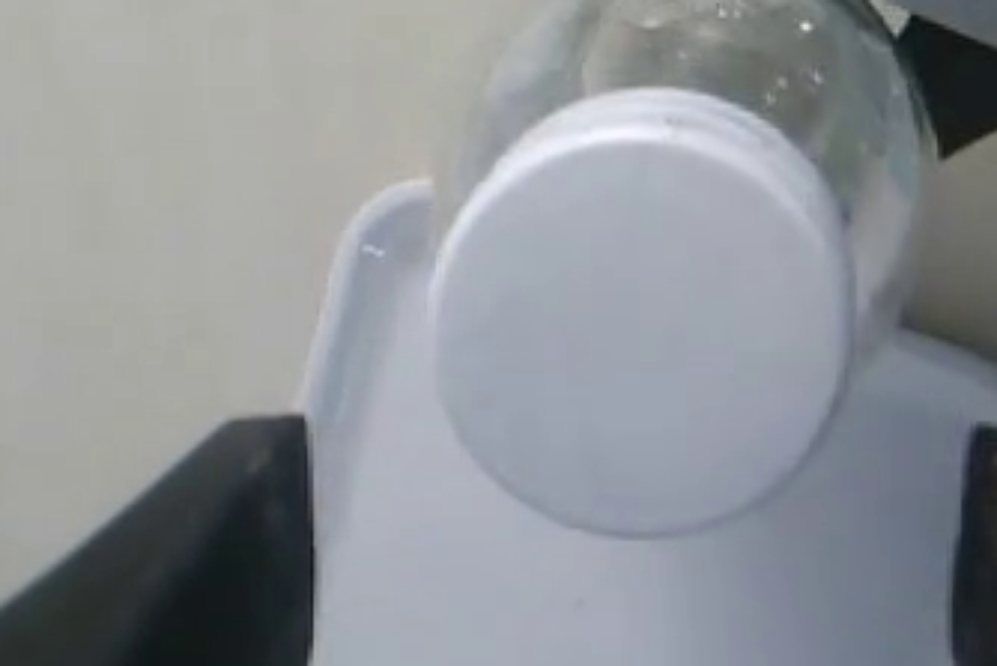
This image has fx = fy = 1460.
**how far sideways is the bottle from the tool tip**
0.3 cm right.

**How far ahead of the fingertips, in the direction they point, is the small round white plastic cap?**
~1.7 cm.

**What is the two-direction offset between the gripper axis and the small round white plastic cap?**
0.1 cm left and 1.4 cm up.

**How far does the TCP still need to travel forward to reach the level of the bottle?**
~1.9 cm.

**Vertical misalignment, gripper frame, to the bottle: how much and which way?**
2.4 cm up.

